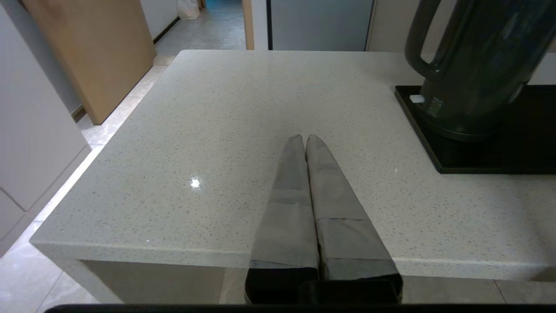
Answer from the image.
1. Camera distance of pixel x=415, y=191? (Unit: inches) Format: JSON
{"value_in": 15.8}
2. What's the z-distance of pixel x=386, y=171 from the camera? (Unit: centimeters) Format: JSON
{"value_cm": 43.0}
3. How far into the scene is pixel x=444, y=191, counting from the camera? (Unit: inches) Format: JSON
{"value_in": 15.7}
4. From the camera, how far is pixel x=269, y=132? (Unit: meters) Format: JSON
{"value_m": 0.502}
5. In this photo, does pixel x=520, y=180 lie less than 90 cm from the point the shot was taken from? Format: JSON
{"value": true}
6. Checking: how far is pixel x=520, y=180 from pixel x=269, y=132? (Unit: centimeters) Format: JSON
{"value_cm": 39.3}
